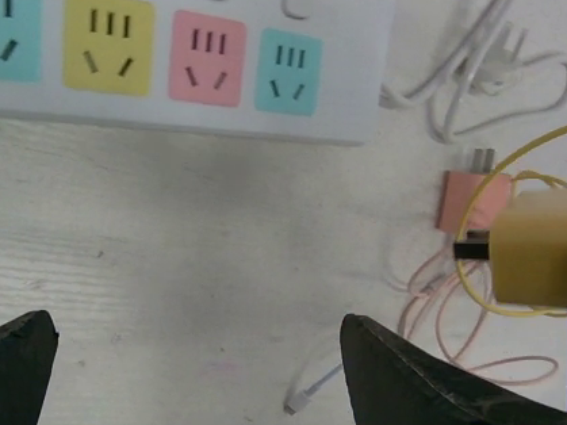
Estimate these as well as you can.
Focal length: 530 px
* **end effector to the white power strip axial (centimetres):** 12.5
